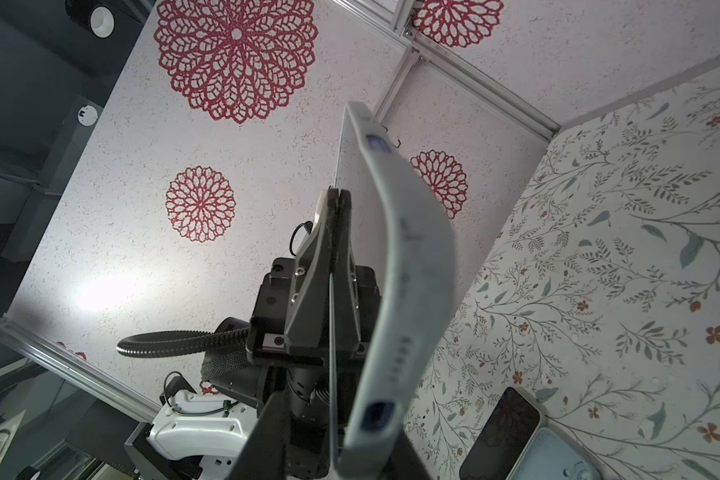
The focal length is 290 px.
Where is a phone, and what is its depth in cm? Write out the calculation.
Location: (514, 422)
Endpoints: (477, 438), (516, 462)
Size in pixels = sqrt((516 - 477)^2 + (462 - 438)^2) = 46 px
Actual size: about 5.8 cm
Distance = focal length * actual size / size in pixels = 290 * 5.8 / 46 = 36.6 cm
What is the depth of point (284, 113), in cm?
68.9
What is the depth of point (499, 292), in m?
0.546
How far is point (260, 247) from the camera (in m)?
0.703
